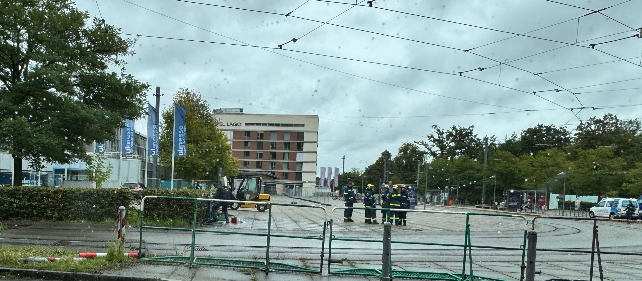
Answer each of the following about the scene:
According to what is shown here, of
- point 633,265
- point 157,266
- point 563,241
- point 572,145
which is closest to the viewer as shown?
point 157,266

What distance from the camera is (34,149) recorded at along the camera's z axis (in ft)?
59.5

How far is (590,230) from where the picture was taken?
18.9 m

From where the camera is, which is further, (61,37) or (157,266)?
(61,37)

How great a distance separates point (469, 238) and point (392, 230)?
1672mm

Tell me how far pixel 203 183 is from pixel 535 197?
2923 cm

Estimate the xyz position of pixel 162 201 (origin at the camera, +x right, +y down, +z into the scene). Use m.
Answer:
(-4.81, 1.85, 16.03)

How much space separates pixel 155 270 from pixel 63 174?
48.8 metres

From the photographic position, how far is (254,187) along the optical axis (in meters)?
31.2

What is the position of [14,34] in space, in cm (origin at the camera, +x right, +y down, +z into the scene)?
(-1092, -376, 1877)

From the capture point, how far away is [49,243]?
1138 centimetres

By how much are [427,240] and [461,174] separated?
215 ft

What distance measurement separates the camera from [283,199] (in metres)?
63.7

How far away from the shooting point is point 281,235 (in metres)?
8.78

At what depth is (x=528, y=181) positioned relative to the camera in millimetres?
59281

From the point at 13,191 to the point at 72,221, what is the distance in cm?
199

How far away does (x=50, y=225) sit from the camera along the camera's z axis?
614 inches

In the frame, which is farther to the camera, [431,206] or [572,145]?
[572,145]

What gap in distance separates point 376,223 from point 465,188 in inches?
2657

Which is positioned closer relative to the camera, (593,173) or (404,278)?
(404,278)

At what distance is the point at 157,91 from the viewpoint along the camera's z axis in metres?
28.8

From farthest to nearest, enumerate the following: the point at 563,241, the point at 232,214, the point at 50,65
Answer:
the point at 232,214, the point at 50,65, the point at 563,241

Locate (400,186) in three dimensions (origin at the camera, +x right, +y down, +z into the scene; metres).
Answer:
(3.53, 2.04, 23.34)
